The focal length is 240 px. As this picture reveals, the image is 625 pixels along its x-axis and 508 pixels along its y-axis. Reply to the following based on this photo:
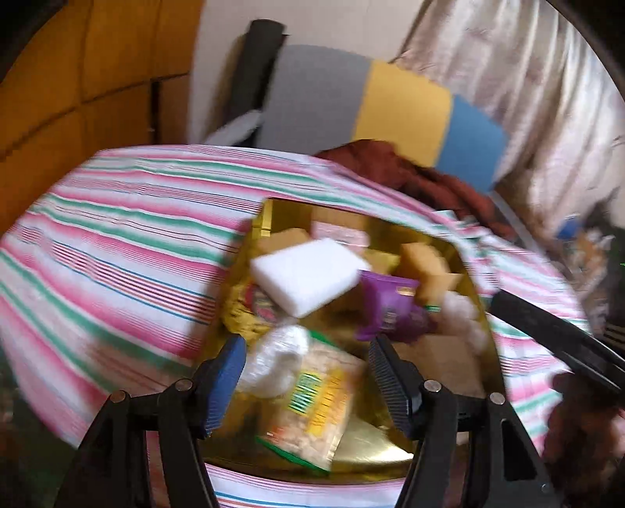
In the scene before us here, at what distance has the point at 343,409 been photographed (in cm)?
15.9

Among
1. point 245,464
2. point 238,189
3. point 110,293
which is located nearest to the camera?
point 245,464

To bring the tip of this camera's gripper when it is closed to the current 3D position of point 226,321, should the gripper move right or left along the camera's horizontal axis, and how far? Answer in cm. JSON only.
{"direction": "left", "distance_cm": 5.9}

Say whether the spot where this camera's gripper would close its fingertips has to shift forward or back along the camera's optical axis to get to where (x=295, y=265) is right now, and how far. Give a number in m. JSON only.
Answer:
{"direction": "forward", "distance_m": 0.055}

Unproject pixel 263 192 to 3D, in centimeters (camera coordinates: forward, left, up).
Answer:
(36.7, 7.1, 12.9)

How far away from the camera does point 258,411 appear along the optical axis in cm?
16.6

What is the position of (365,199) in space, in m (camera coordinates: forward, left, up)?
(0.417, -0.107, 0.135)

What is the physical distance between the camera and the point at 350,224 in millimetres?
297

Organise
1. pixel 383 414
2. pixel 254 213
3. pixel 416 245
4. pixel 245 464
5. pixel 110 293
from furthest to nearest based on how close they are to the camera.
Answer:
pixel 254 213 → pixel 416 245 → pixel 110 293 → pixel 383 414 → pixel 245 464

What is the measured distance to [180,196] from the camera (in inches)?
12.79

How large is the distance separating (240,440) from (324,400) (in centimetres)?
7.4

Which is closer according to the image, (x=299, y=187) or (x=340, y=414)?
(x=340, y=414)

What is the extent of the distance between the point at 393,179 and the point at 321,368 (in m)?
0.513

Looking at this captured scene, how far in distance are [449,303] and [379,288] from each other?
86 millimetres

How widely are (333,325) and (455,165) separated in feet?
3.361

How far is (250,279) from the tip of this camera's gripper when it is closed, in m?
0.073

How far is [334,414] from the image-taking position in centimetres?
15.6

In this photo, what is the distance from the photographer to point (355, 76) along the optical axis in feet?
2.248

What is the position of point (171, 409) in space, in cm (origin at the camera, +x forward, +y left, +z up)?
(6.0, 4.5, -4.5)

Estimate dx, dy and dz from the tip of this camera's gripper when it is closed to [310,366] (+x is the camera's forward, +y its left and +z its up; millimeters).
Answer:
(47, -3, -38)

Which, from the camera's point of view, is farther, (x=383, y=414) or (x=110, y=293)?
(x=110, y=293)

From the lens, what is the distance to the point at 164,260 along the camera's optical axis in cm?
24.3

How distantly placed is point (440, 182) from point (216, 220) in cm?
59.2

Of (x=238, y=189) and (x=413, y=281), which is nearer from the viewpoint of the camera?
(x=413, y=281)

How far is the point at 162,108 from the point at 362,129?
87.9 cm

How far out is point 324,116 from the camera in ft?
2.591

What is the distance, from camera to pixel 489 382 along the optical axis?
178 mm
